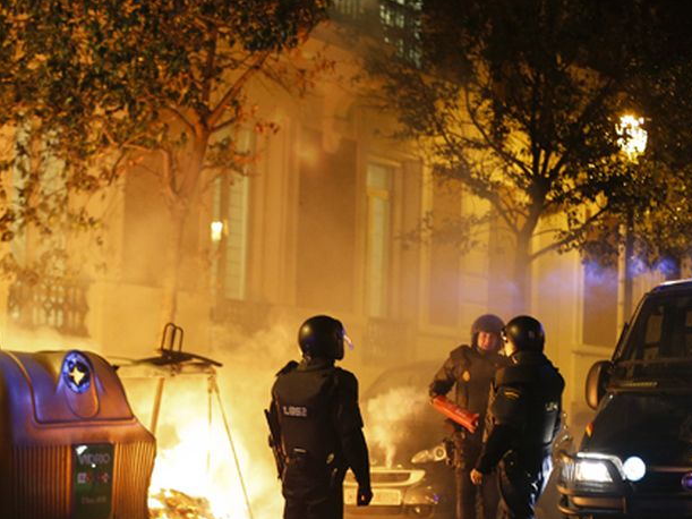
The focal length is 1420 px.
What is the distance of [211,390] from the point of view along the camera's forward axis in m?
10.8

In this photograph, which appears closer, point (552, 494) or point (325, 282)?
point (552, 494)

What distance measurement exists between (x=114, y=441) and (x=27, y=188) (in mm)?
4059

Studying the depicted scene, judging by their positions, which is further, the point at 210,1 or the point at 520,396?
the point at 210,1

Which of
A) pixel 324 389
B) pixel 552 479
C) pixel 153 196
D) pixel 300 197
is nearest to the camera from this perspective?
pixel 324 389

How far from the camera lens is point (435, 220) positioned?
2170cm

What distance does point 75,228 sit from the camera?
12564 millimetres

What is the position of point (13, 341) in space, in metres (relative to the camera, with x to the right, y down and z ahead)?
(-3.47, 0.85, 14.63)

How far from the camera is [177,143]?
1197cm

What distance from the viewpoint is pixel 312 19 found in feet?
38.4

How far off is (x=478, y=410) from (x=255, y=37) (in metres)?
3.40

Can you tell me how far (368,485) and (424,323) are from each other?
579 inches

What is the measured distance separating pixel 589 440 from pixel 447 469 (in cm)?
308

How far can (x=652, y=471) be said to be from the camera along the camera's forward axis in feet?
28.7

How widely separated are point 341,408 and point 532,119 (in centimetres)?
1021

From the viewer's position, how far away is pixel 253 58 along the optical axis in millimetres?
13448

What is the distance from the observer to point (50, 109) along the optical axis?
36.5 ft

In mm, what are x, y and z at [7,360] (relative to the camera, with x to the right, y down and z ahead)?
(-1931, 578, 8014)

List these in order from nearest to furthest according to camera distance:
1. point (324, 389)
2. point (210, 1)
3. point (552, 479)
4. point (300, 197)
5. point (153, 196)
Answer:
point (324, 389)
point (210, 1)
point (552, 479)
point (153, 196)
point (300, 197)

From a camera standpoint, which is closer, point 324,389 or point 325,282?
point 324,389

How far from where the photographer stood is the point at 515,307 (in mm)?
18124

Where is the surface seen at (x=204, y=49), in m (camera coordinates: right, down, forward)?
(-1.15, -1.70, 11.52)

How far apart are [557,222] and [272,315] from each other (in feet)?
25.0
